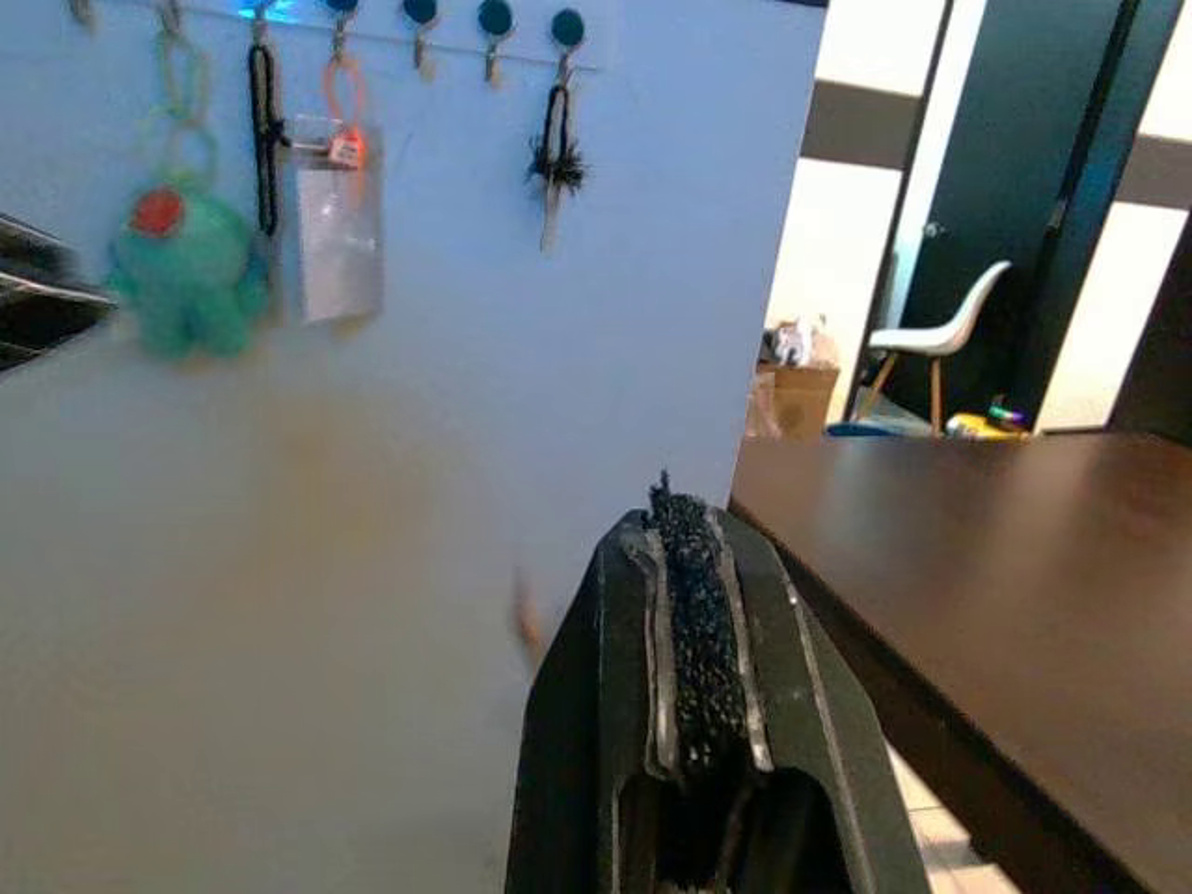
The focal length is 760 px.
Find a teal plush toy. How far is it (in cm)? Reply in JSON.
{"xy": [189, 274], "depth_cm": 37.3}
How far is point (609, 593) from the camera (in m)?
0.083
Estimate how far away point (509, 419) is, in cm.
47.7
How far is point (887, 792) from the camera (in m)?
0.067
